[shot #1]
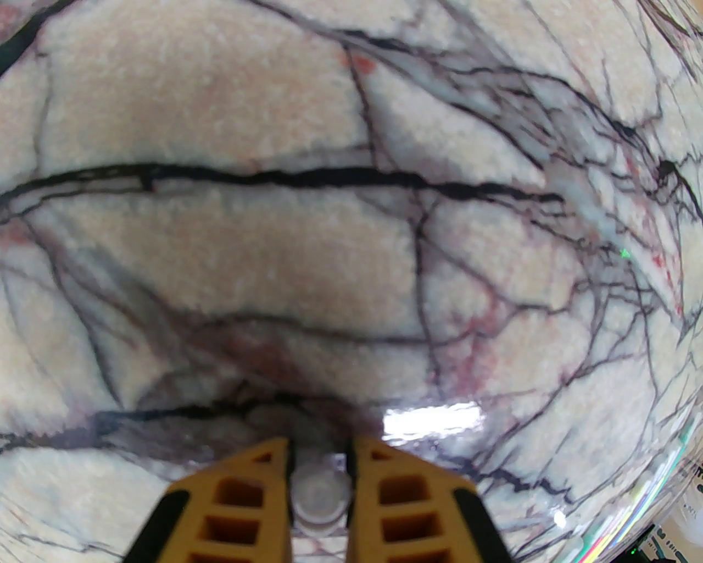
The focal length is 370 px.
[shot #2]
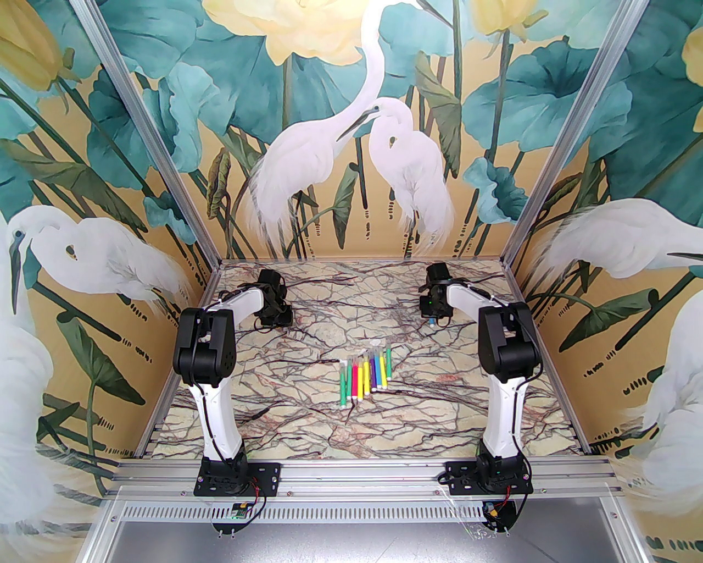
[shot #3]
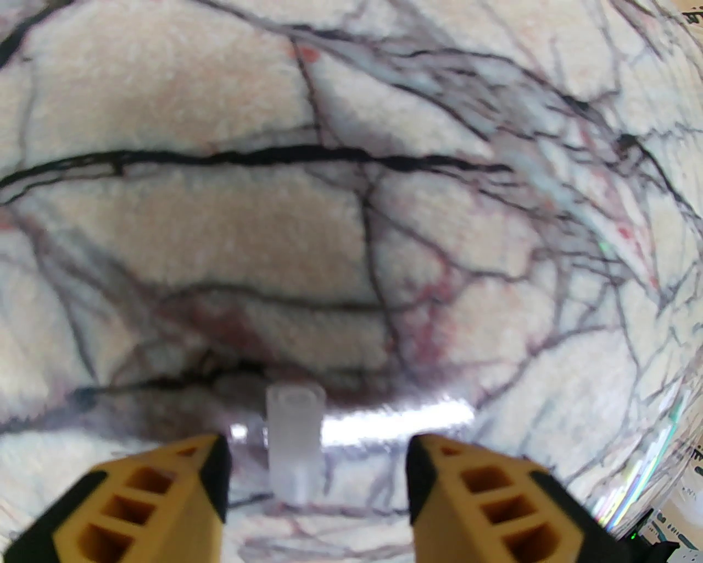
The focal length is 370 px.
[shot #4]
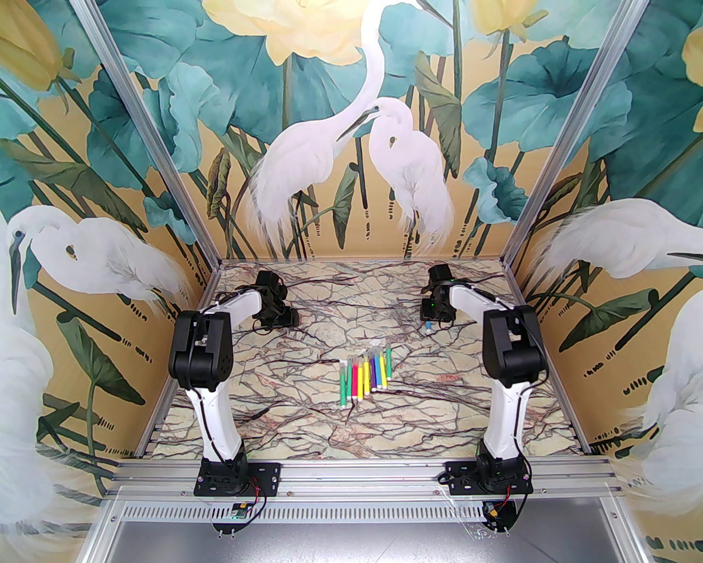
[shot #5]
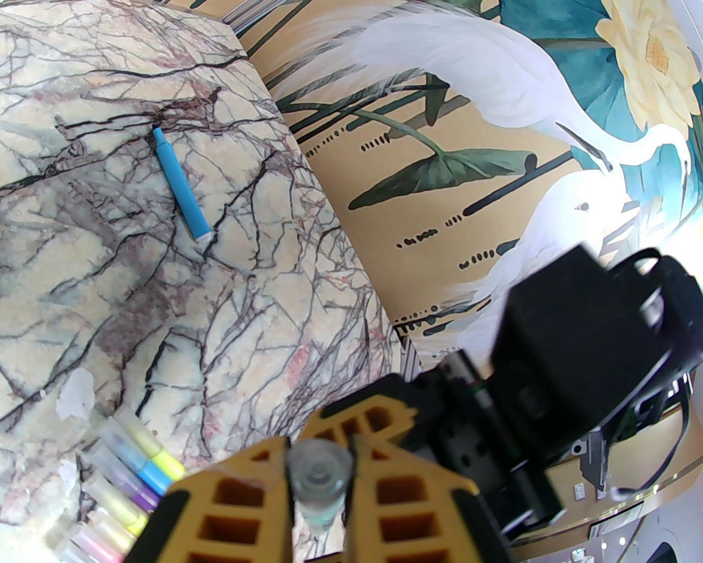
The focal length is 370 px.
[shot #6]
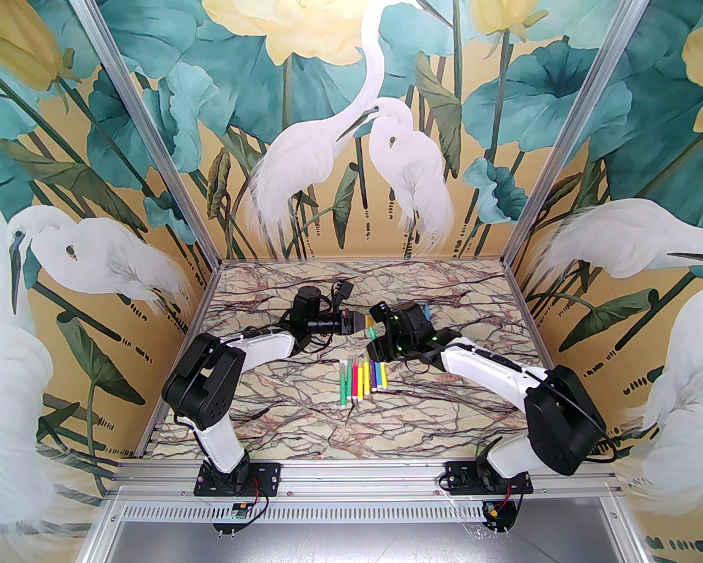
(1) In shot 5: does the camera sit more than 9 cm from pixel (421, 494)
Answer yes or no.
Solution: no
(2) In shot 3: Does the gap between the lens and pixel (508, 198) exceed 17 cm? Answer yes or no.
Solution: no
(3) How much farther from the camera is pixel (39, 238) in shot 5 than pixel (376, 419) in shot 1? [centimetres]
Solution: 8.4 cm
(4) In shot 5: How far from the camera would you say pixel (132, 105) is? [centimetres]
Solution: 28.3 cm
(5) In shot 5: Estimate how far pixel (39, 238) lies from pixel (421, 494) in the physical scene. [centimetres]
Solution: 23.7 cm
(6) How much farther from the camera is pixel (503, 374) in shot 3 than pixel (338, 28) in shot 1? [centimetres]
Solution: 4.0 cm
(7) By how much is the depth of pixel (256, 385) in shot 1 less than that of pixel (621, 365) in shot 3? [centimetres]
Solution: 4.4 cm
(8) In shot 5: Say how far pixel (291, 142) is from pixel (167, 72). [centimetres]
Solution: 25.9 cm
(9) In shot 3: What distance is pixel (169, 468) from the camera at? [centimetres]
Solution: 6.7 cm
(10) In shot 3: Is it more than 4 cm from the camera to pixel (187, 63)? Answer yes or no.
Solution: yes
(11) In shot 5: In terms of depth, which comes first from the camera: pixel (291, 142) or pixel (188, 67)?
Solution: pixel (188, 67)
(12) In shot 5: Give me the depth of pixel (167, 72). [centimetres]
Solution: 34.4 cm
